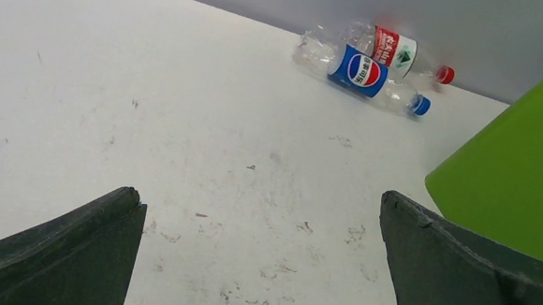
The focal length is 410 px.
If the arm carries something sideways from the red cap at x=445, y=75 to the bottle at x=331, y=61, which direction does it move across the picture, left or right? -> left
To find the red cap at x=445, y=75 in a copy of this photo flipped top-to-bottom, should you look on the left or right? -> right
